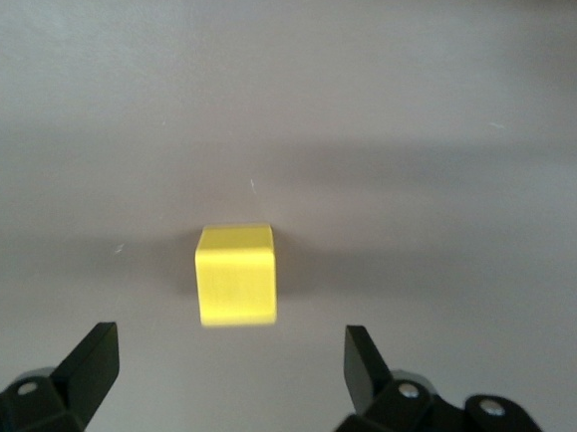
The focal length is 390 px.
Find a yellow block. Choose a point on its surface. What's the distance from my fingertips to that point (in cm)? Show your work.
Where the fingertips would meet: at (235, 334), depth ≈ 16.4 cm
Yellow block: at (234, 253), depth ≈ 24.4 cm
Forward = object depth - fingertip depth = 24.4 - 16.4 = 8.0 cm
Right of the fingertips ≈ -0.6 cm
Down from the fingertips ≈ -2.3 cm
Distance = sqrt(forward^2 + right^2 + down^2) = sqrt(8.0^2 + (-0.6)^2 + (-2.3)^2) = 8.3 cm
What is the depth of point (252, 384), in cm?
32.6
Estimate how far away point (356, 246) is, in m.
0.29
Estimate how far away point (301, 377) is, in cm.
32.4
